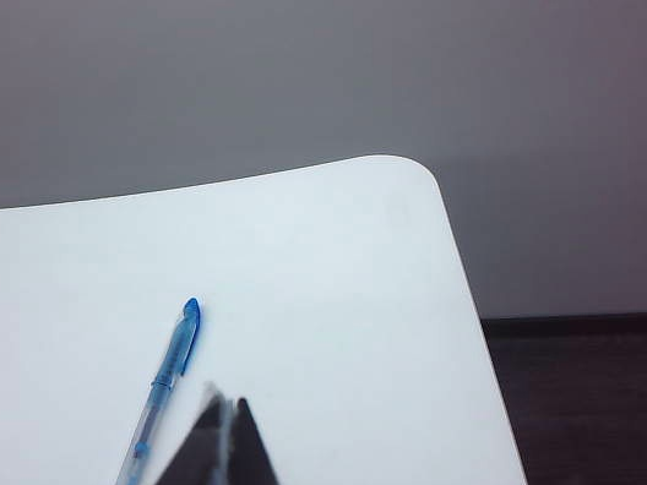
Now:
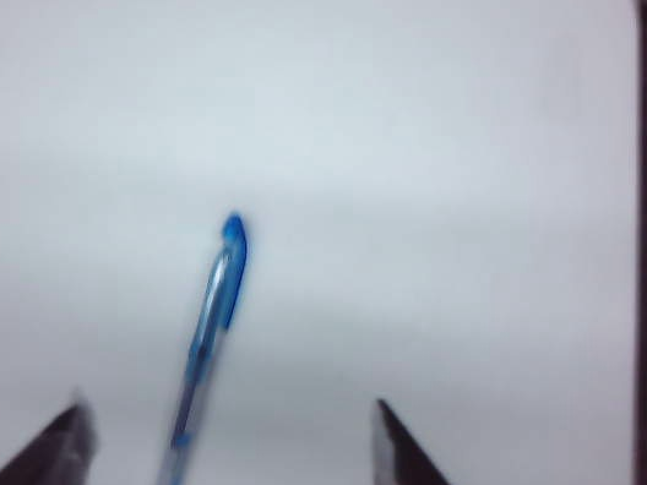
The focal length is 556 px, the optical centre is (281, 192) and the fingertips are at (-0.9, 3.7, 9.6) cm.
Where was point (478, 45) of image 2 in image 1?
[342, 206]
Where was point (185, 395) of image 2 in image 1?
[149, 415]
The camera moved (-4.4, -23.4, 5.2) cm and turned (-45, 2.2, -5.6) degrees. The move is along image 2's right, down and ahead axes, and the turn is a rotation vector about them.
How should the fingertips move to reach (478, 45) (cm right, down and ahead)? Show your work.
Match in image 1: (342, 206)
Lens distortion: small
Corrected for the turn = (342, 206) rotated by (45, -2.2, 5.6) degrees = (363, -326)
Parallax in y = -326 - 45 = -371 px
Pixels from centre = -326 - 192 = -518 px
Depth = (focal length * move down - pixels from centre * move ahead) / parallax = (556 * (-23.4) - (-518) * 5.2) / (-371) = (-13010.4 - (-2693.6)) / (-371) = -10316.8 / (-371) = 27.8 cm
Right of the camera = (x - centre x) * depth / focal length = (478 - 281) * 27.8 / 556 = 9.9 cm
Down from the camera = (y - centre y) * depth / focal length = (45 - 192) * 27.8 / 556 = -7.3 cm
Offset = (right, down, depth) - fingertips = (9.9, -7.3, 27.8) - (-0.9, 3.7, 9.6) = (10.8, -11.0, 18.2) cm
Between the fingers? no
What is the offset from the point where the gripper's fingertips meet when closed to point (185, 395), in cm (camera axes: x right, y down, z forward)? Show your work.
Match in image 1: (149, 415)
Lens distortion: small
Corrected for the turn = (149, 415) rotated by (45, -2.2, 5.6) degrees = (124, -61)
Parallax in y = -61 - 395 = -456 px
Pixels from centre = -61 - 192 = -253 px
Depth = (focal length * move down - pixels from centre * move ahead) / parallax = (556 * (-23.4) - (-253) * 5.2) / (-456) = (-13010.4 - (-1315.6)) / (-456) = -11694.8 / (-456) = 25.6 cm
Right of the camera = (x - centre x) * depth / focal length = (185 - 281) * 25.6 / 556 = -4.4 cm
Down from the camera = (y - centre y) * depth / focal length = (395 - 192) * 25.6 / 556 = 9.3 cm
Offset = (right, down, depth) - fingertips = (-4.4, 9.3, 25.6) - (-0.9, 3.7, 9.6) = (-3.5, 5.6, 16.0) cm
Between the fingers? no
